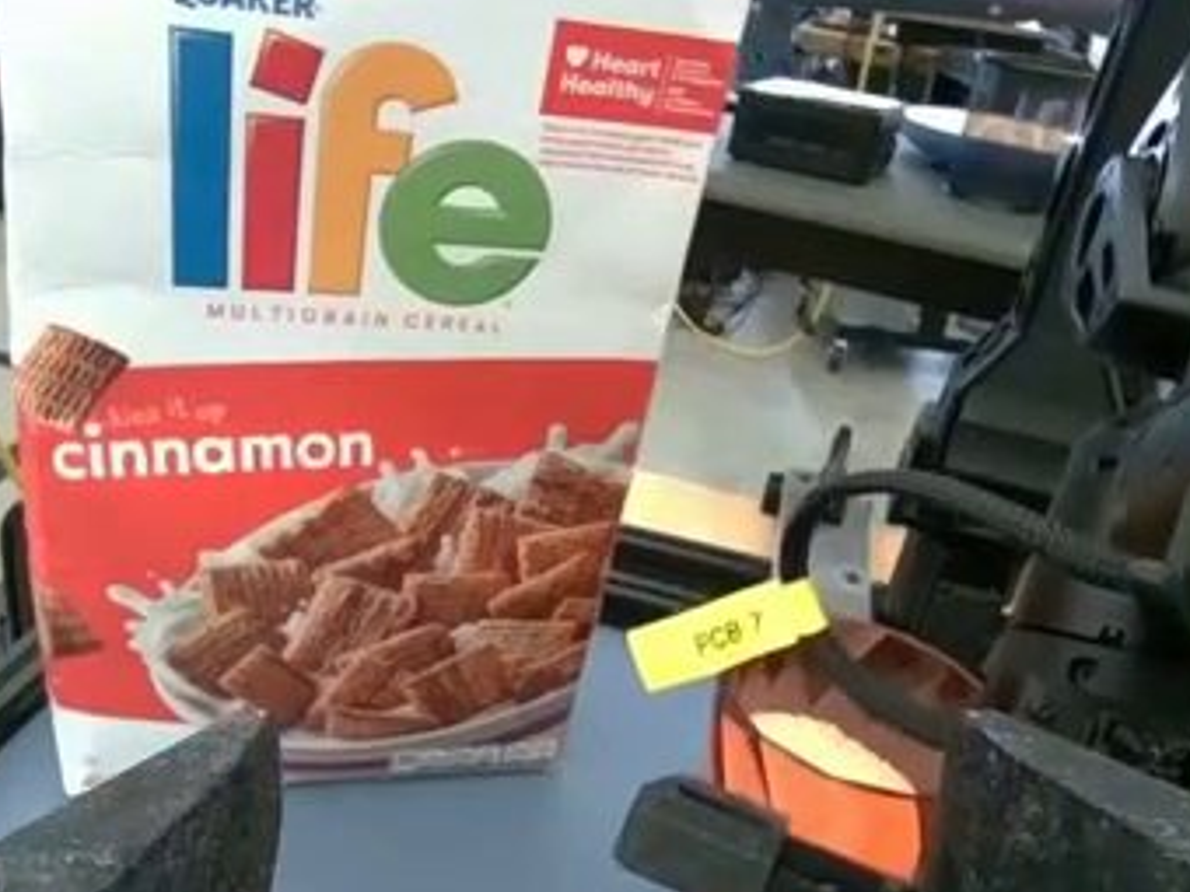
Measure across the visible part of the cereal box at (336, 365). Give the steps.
Actual size ≈ 19.1 cm
Edges: (19, 365), (652, 365)
Size in pixels = 652 − 19 = 633 px
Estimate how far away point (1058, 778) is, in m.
0.09
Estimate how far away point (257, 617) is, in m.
0.38
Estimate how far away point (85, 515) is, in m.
0.35
